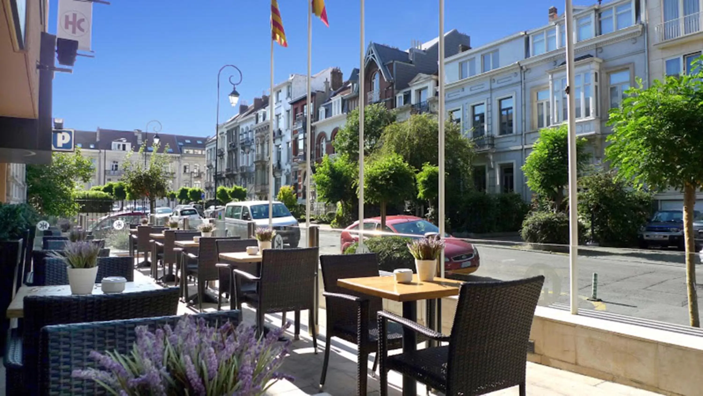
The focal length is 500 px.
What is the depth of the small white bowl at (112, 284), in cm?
335.9
